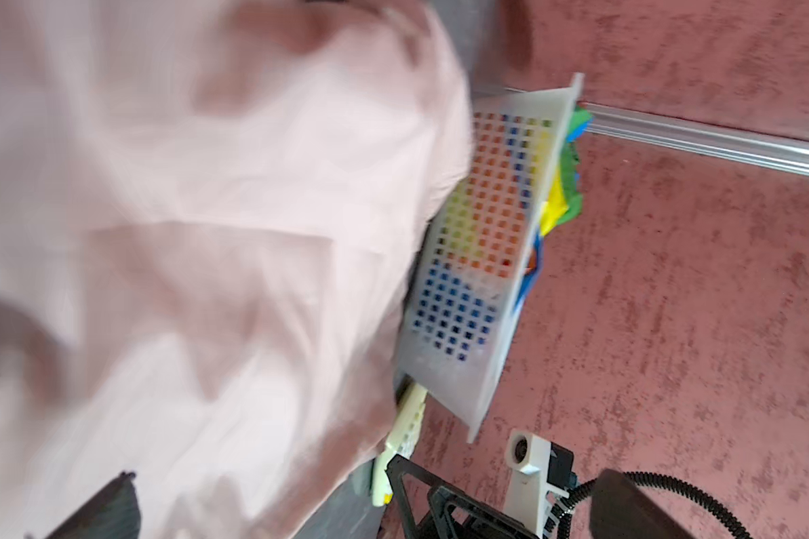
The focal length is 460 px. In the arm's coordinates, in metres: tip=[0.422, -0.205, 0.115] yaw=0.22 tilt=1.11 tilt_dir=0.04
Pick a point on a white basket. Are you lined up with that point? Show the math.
White basket: pixel (462, 310)
Spot straight below the gripper: (49, 333)
Offset right in the image ~ 0.297 m
Offset up in the image ~ -0.226 m (measured in the arm's xy plane; from this camera angle, the point appears above the landing spot)
Image right, in the arm's axes = (cos(yaw), sin(yaw)) = (cos(0.22), sin(0.22)) = (0.976, 0.218)
Image up, in the arm's axes = (-sin(yaw), cos(yaw)) = (-0.218, 0.976)
Move = offset right * image right + offset up * image up = 0.297 * (0.976, 0.218) + (-0.226) * (-0.218, 0.976) = (0.339, -0.156) m
New position = tip + move = (0.422, -0.205) + (0.339, -0.156) = (0.761, -0.361) m
Length of the move = sqrt(0.339**2 + (-0.156)**2) = 0.373 m
Lined up (within 0.02 m)? 0.373 >= 0.02, so no
